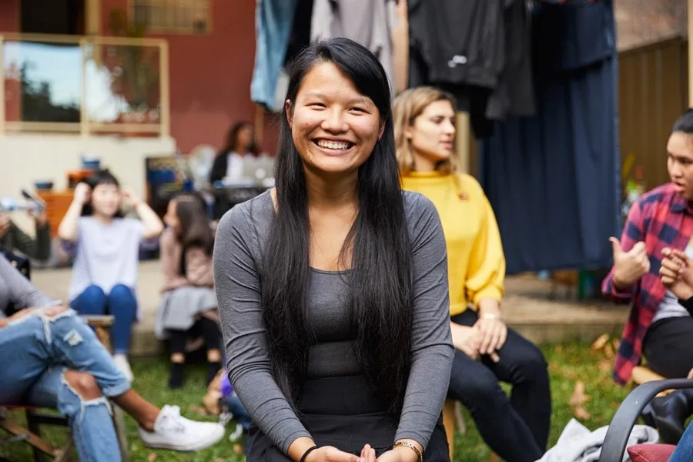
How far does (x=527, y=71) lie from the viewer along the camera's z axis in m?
5.42

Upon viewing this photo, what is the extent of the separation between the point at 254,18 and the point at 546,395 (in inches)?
401

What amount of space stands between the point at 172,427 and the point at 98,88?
8.47 meters

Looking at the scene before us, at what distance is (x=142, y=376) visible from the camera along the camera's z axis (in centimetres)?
552

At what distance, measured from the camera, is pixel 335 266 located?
2.42 meters

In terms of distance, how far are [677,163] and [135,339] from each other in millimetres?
3621

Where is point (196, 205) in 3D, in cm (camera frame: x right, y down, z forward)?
(-89, -15, 567)

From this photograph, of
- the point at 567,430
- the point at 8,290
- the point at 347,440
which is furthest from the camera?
the point at 8,290

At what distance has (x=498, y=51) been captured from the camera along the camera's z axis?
508cm

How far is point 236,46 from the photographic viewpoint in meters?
13.0

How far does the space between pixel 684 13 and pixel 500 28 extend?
2.46 meters

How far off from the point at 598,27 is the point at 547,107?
2.40ft

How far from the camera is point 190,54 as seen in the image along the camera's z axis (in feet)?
42.2

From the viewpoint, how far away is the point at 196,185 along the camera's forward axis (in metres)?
10.1

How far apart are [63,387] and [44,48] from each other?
8687 millimetres

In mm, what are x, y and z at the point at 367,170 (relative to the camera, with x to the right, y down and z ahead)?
(55, -158, 2484)

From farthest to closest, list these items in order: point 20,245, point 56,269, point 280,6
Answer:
point 56,269, point 20,245, point 280,6

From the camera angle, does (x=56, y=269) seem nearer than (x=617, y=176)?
No

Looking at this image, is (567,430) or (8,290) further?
(8,290)

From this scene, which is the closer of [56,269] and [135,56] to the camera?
[56,269]

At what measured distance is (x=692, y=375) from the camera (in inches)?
118

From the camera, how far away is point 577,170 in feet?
19.3

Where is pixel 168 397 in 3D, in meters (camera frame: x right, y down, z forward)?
(-0.95, 0.88, 5.05)
